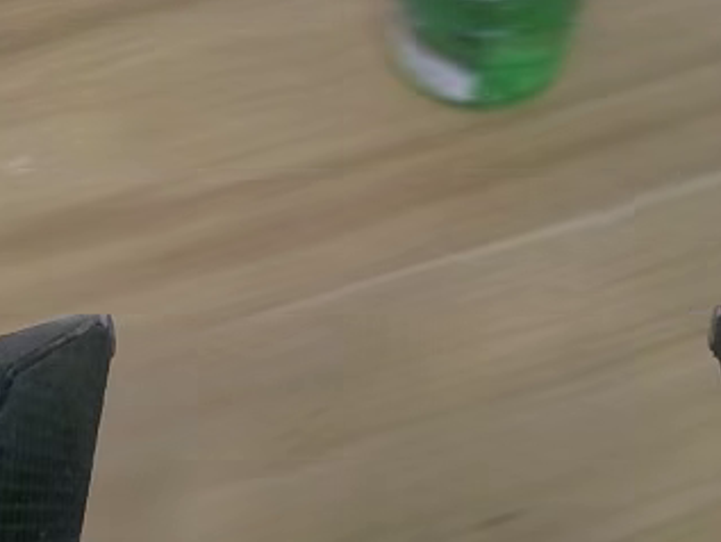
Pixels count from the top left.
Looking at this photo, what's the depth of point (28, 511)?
Roughly 7.5 cm
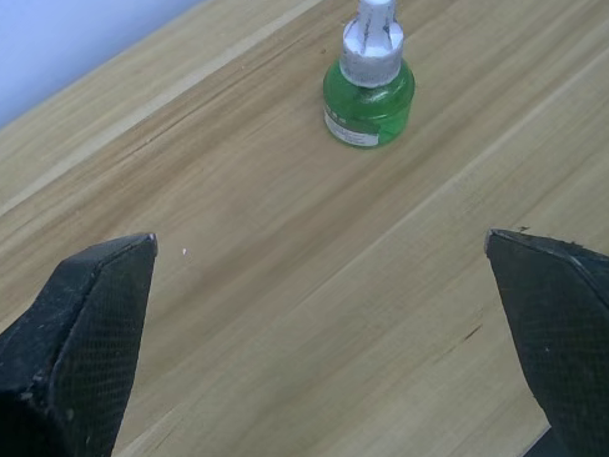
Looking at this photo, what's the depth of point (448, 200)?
Roughly 23.7 cm
